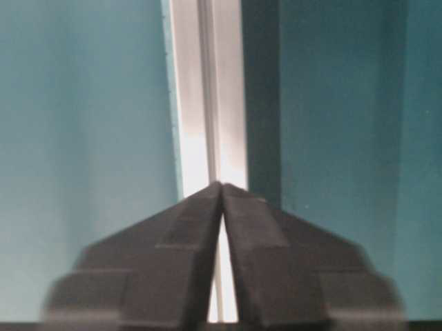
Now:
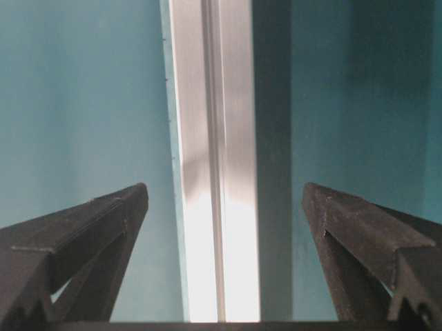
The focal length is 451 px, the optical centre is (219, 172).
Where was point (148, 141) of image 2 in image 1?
[149, 109]
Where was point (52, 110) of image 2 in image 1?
[63, 82]
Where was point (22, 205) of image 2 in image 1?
[37, 170]
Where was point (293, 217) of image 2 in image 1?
[282, 178]
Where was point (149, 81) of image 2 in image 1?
[150, 55]
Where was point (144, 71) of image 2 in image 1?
[145, 45]
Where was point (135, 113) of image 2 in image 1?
[138, 84]
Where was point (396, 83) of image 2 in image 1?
[372, 54]
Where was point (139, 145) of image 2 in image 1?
[142, 113]
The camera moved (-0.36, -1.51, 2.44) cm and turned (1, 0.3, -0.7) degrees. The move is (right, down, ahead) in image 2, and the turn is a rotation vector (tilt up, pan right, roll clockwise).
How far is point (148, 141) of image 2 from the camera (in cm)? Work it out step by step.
Same point in image 1: (149, 109)
Lens distortion: small
With the camera's turn undone = (149, 109) rotated by (-1, -0.3, 0.7) degrees = (147, 116)
Disparity in y = 116 - 141 = -25 px
Pixels from centre = 116 - 172 = -56 px
Depth = (focal length × move down - pixels from centre × move ahead) / disparity = (451 × (-1.51) - (-56) × 2.44) / (-25) = (-681.01 - (-136.64)) / (-25) = -544.37 / (-25) = 21.8 cm
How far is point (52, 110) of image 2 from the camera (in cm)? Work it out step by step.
Same point in image 1: (63, 82)
Lens distortion: small
With the camera's turn undone = (63, 82) rotated by (-1, -0.3, 0.7) degrees = (62, 88)
Disparity in y = 88 - 110 = -22 px
Pixels from centre = 88 - 172 = -84 px
Depth = (focal length × move down - pixels from centre × move ahead) / disparity = (451 × (-1.51) - (-84) × 2.44) / (-22) = (-681.01 - (-204.96)) / (-22) = -476.05 / (-22) = 21.6 cm
